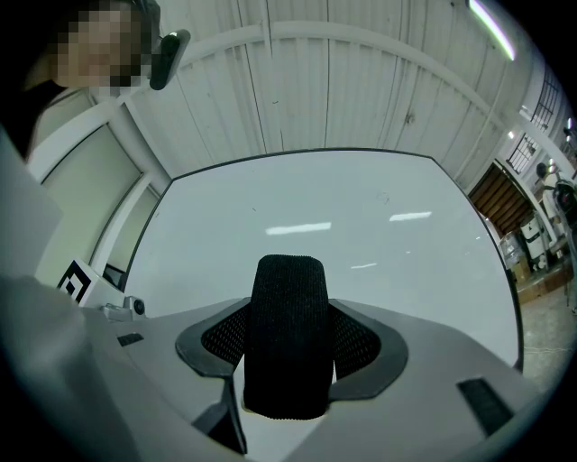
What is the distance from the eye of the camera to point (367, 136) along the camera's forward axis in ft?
4.527

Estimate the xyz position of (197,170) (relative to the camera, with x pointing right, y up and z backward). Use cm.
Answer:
(-35.9, 22.8, -45.1)

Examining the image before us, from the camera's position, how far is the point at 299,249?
0.247m

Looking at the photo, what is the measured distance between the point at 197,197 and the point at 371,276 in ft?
1.596

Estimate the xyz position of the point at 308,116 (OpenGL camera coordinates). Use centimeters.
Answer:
(20.0, 116.7, -117.2)

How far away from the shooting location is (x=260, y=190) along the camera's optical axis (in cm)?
34.2

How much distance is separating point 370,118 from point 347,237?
5.989 ft

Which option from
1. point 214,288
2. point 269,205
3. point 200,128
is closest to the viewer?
point 214,288

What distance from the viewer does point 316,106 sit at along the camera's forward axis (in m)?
1.087

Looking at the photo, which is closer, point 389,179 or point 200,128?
point 389,179

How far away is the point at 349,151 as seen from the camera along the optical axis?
410mm

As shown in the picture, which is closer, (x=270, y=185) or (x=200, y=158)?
(x=270, y=185)

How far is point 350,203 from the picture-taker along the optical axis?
0.291 meters

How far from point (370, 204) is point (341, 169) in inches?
5.59

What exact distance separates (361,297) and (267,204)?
0.267 meters

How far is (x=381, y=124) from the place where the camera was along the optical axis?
1.241m

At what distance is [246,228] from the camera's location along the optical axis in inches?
11.21
